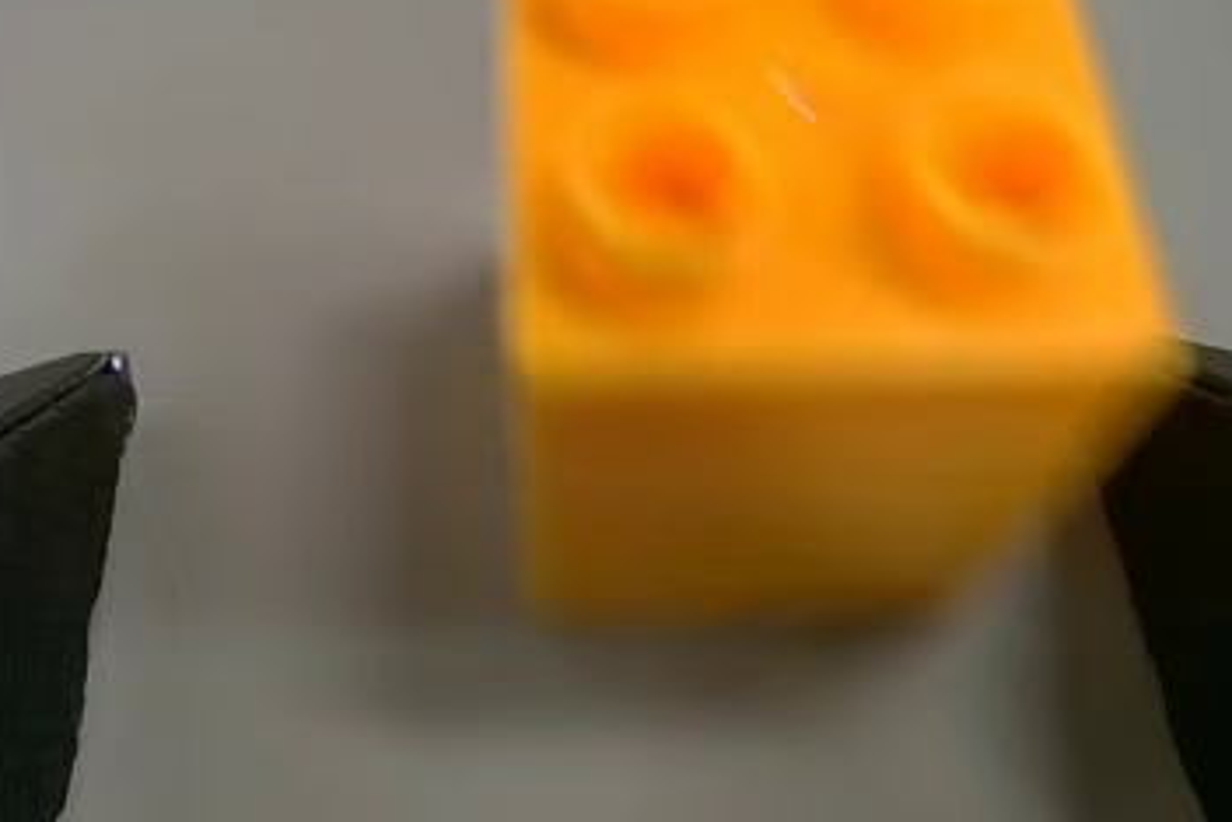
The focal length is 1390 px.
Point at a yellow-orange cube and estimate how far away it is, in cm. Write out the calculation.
Location: (841, 309)
Opposite edges: (506, 250), (1146, 225)
Span in the image = √((1146 − 506)² + (250 − 225)²) = 640 px
Real span ≈ 3.2 cm
Depth = focal length × real span ÷ span in the image = 1390 × 3.2 ÷ 640 = 7.0 cm
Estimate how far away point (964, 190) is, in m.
0.073
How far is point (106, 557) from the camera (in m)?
0.102
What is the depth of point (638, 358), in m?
0.070
